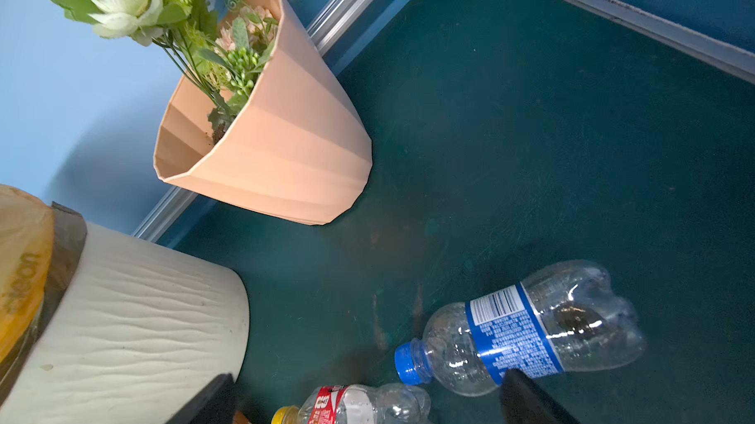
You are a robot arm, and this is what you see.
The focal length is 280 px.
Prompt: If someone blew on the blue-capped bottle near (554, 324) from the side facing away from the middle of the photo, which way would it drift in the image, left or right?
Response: Left.

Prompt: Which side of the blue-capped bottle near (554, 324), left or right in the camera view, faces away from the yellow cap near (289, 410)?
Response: Right.

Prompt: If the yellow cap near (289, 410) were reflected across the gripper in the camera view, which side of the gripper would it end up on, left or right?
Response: Right.

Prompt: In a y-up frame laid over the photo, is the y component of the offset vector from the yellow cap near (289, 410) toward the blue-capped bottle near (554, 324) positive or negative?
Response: Positive.

